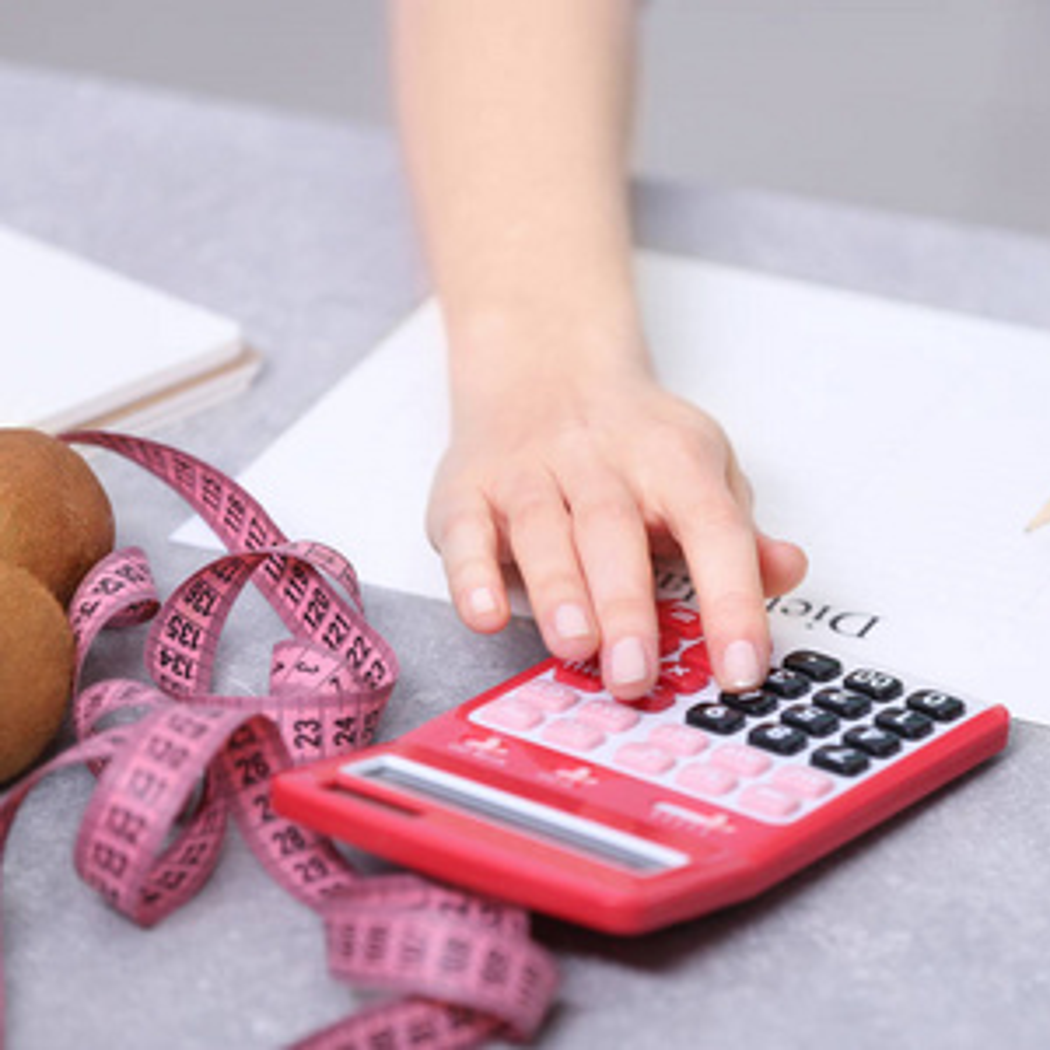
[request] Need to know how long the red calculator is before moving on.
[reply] I'd guess 12.8 centimeters.
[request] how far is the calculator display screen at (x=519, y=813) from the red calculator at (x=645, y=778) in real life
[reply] My estimate is 2.7 centimeters.
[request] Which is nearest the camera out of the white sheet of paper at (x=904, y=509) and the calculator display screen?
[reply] It looks like the calculator display screen is nearer.
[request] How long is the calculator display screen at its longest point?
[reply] My estimate is 6.2 centimeters.
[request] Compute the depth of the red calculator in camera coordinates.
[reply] That's 57.5 centimeters.
